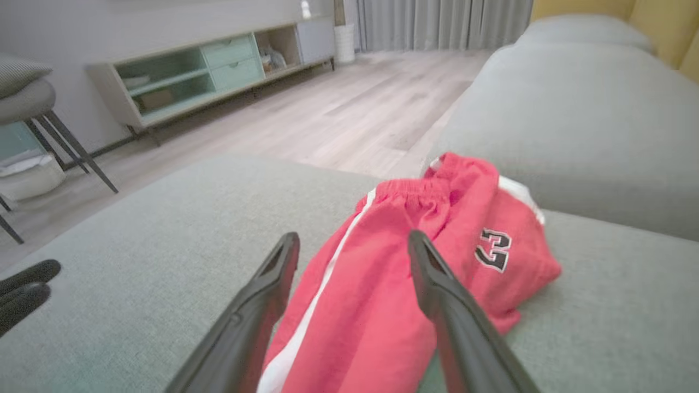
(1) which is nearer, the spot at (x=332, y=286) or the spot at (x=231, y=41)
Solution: the spot at (x=332, y=286)
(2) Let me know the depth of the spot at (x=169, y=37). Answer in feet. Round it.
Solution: 6 ft
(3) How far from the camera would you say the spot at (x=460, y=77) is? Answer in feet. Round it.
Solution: 7 ft
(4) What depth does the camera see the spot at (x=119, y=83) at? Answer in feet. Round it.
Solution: 5 ft
